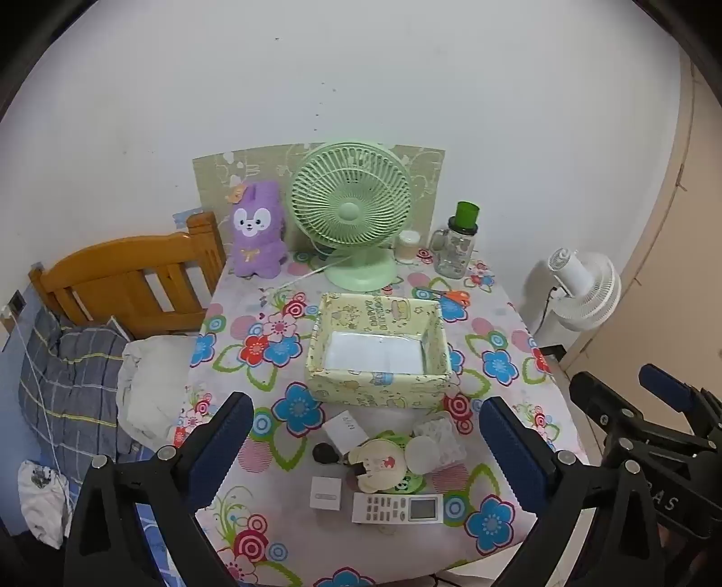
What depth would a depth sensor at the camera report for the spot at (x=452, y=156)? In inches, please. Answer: Around 22.6 inches
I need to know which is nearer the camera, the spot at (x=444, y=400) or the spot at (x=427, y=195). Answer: The spot at (x=444, y=400)
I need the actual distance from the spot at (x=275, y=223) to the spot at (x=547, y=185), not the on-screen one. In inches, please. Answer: Around 30.4 inches
